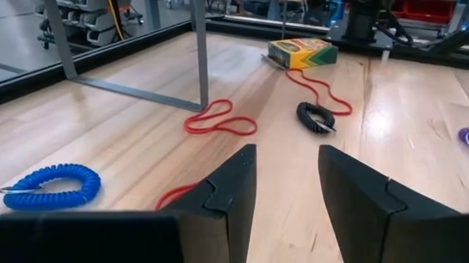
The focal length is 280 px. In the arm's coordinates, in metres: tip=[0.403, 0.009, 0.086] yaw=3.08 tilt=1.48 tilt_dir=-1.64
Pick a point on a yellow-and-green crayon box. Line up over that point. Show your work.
Yellow-and-green crayon box: pixel (297, 52)
Going straight down, the gripper lands: below the image
Offset right in the image ≈ 0.043 m
Offset up in the image ≈ 0.346 m
Image right, in the arm's axes = (cos(yaw), sin(yaw)) = (cos(3.08), sin(3.08)) = (-0.998, 0.062)
Image up, in the arm's axes = (-sin(yaw), cos(yaw)) = (-0.062, -0.998)
Move = offset right · image right + offset up · image up = 0.043 · (-0.998, 0.062) + 0.346 · (-0.062, -0.998) = (-0.064, -0.343) m
Target = tip + move = (0.403, 0.009) + (-0.064, -0.343) = (0.339, -0.334) m
Length of the move = √((-0.064)² + (-0.343)²) = 0.349 m
Lined up to begin with (within 0.02 m)? 0.349 ≥ 0.02, so no
